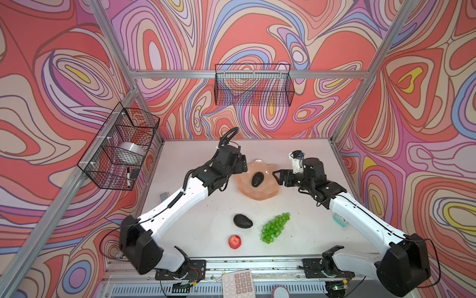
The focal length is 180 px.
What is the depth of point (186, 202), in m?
0.47
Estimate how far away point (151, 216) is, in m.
0.43
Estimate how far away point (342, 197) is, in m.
0.53
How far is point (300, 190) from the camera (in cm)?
71.6
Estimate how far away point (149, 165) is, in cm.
113.6
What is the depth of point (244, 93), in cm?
103.4
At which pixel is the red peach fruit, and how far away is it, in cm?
(234, 241), 78.2 cm
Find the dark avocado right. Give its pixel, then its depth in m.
(242, 221), 0.830 m
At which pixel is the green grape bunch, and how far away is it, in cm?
(270, 231), 81.3 cm
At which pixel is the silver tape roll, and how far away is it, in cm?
(130, 146), 75.7 cm
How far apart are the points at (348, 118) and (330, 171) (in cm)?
35.4
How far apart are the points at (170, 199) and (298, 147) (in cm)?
96.7
